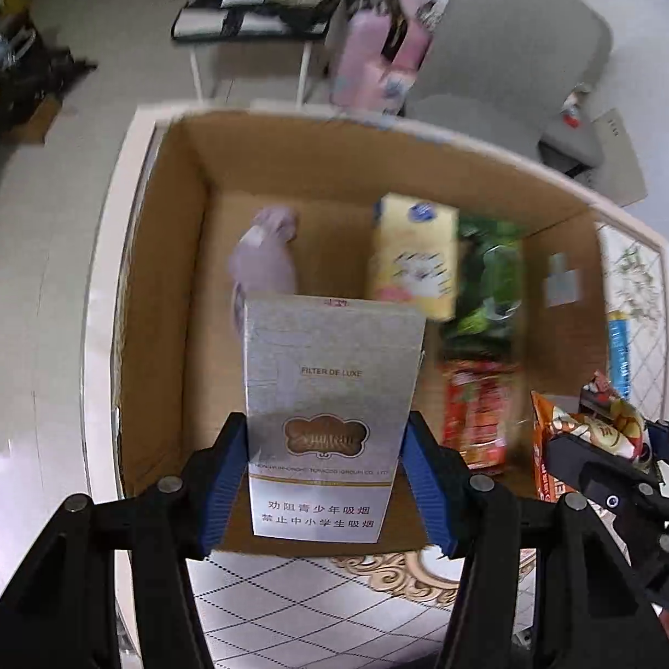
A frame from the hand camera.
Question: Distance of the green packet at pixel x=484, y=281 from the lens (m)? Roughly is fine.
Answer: roughly 0.25 m

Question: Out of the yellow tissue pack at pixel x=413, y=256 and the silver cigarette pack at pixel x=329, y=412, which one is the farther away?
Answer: the yellow tissue pack

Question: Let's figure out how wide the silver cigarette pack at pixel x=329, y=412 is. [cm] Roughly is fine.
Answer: roughly 6 cm

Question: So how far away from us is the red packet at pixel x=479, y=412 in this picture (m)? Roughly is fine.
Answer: roughly 0.25 m

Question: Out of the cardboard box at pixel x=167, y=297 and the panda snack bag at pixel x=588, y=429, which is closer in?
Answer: the panda snack bag

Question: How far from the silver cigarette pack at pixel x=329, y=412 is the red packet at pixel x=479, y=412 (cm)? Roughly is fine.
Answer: roughly 19 cm

